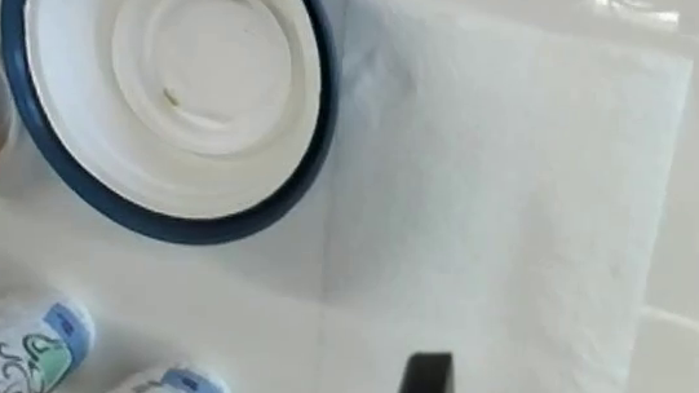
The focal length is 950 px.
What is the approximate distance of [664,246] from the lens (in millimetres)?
476

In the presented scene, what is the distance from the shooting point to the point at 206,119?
54.8cm

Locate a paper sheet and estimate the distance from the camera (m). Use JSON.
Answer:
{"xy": [504, 250], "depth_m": 0.511}

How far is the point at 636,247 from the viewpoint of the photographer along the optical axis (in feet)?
1.581

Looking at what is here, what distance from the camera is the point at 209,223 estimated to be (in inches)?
20.01

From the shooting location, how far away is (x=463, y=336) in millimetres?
535

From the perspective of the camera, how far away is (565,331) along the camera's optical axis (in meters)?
0.509

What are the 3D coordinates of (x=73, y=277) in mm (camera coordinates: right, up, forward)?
(-168, -52, 630)

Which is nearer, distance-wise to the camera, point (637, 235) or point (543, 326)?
point (637, 235)

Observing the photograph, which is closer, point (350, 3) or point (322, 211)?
point (350, 3)

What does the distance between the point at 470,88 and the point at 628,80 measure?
3.23 inches

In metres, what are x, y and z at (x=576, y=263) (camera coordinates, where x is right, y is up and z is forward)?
(0.121, -0.035, 0.497)

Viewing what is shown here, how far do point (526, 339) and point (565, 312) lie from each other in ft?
0.094

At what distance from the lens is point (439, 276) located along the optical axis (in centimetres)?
53.1

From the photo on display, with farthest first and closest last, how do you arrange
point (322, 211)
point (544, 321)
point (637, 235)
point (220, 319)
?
point (220, 319) > point (322, 211) > point (544, 321) > point (637, 235)

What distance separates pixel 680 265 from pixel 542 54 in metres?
0.131

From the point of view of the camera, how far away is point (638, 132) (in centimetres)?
46.6

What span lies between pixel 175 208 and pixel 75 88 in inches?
3.11
